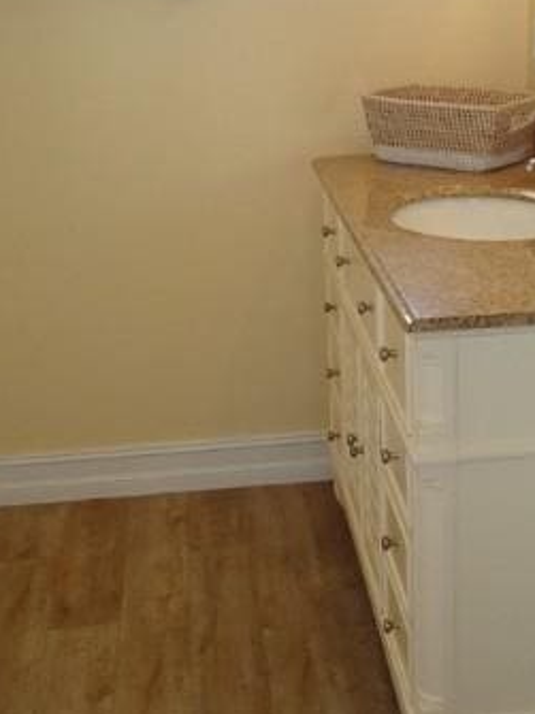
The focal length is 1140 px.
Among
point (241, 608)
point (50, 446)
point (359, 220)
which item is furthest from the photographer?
point (50, 446)

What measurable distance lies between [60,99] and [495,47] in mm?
1036

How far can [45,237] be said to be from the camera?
9.10 ft

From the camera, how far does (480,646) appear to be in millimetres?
1755

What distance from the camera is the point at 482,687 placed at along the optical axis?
1778mm

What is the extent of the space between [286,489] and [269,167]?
2.72 ft

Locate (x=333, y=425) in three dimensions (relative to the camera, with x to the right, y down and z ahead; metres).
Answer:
(0.16, 0.16, 2.71)

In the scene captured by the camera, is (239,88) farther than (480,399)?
Yes

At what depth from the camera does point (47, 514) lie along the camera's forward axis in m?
2.93

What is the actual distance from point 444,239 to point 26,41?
1.21 metres

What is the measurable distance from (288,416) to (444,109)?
0.96m

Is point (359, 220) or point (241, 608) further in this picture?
point (241, 608)

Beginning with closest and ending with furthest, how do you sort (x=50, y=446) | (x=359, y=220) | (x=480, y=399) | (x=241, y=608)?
(x=480, y=399) < (x=359, y=220) < (x=241, y=608) < (x=50, y=446)

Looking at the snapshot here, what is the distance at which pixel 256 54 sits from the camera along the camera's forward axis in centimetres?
264

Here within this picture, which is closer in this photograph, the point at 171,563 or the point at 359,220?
the point at 359,220

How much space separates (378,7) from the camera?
2635 millimetres

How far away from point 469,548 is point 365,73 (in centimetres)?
138

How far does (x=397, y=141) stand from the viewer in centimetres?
250

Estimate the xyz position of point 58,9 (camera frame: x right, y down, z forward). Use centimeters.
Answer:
(-47, -78, 259)

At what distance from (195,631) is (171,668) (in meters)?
0.12

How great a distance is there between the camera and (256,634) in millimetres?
2367

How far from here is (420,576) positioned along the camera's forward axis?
1.71 m

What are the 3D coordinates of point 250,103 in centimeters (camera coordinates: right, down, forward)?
(-4, -60, 268)
